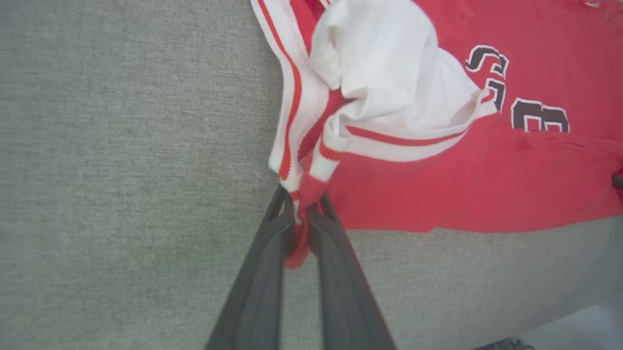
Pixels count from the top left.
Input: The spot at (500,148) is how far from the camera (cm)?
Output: 17.8 cm
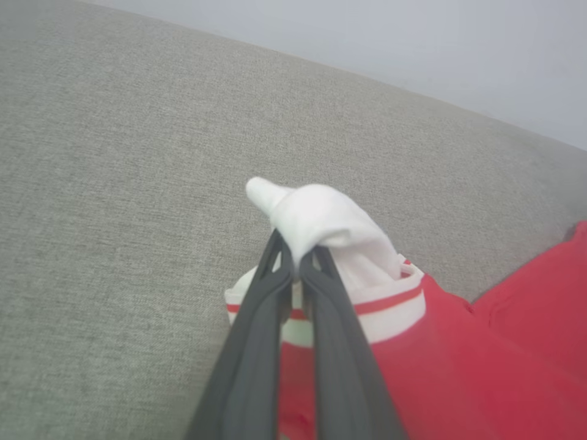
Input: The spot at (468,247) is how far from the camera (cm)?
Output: 23.0 cm
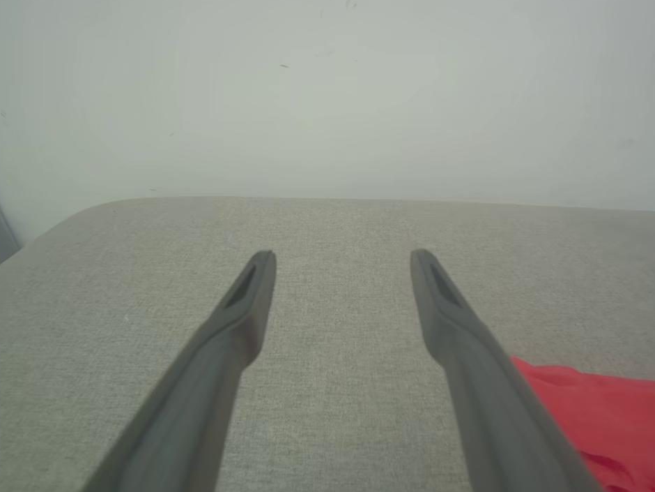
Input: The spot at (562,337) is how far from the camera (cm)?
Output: 26.1 cm
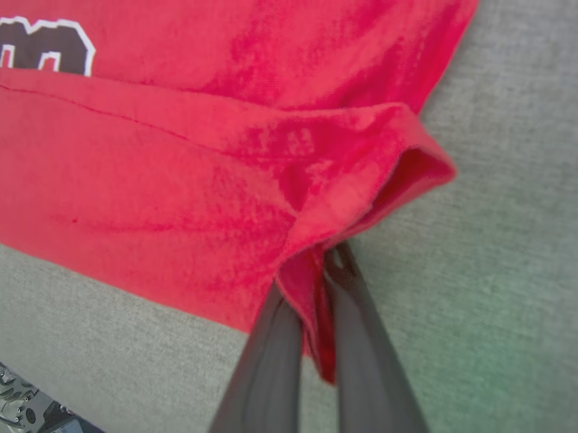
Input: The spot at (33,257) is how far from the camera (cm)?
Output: 14.8 cm
